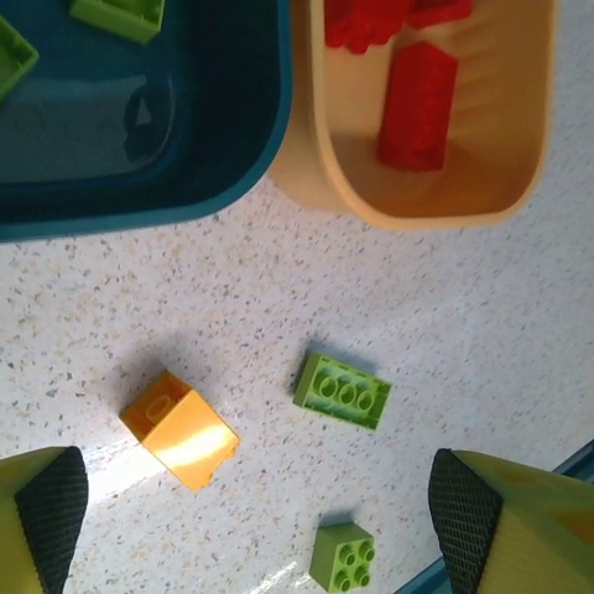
A gripper closing on the light green oblong lego @ (x=338, y=390) needs an opening of about 3.2 cm.
Measured from the camera, the pale orange tray is 18.9 cm away.
Along the camera's viewing axis, the square green brick @ (x=343, y=556) is 28.4 cm out.
